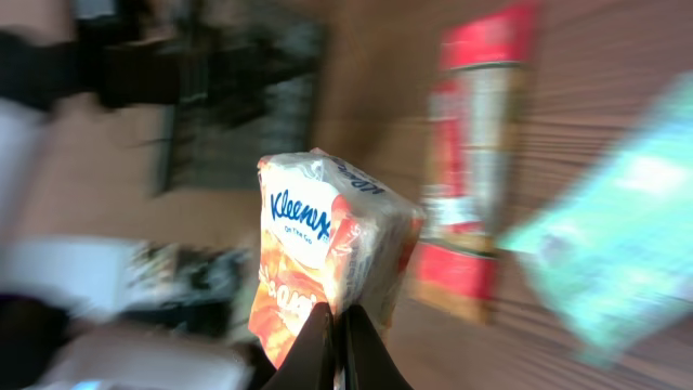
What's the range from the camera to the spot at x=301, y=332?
75 millimeters
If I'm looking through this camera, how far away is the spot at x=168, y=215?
873 millimeters
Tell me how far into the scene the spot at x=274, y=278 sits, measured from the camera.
119 millimeters
